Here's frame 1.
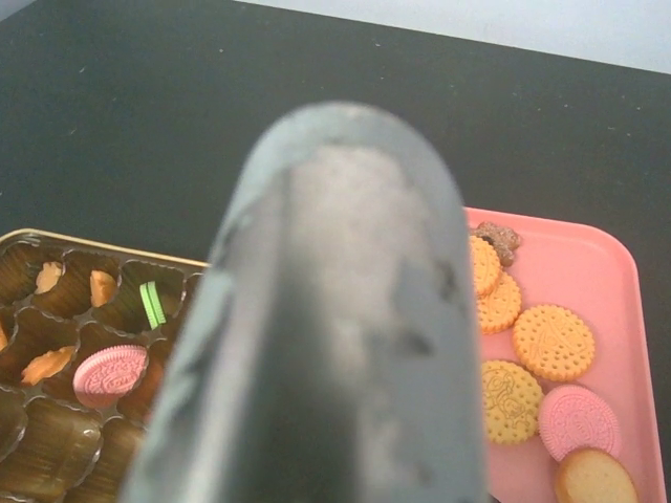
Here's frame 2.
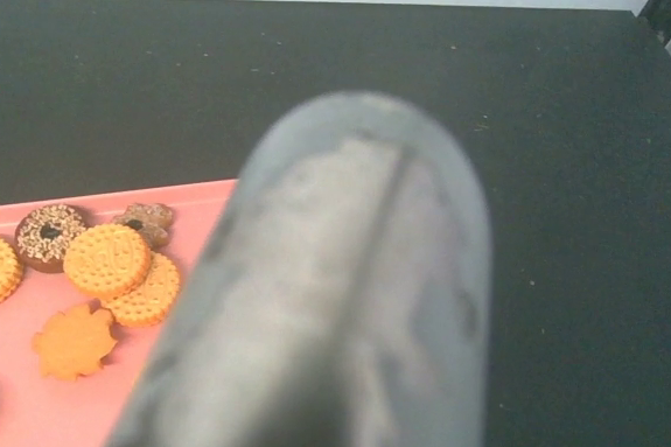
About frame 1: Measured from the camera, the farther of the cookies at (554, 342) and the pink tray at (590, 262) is the pink tray.
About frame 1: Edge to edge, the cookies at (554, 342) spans 0.048 m.
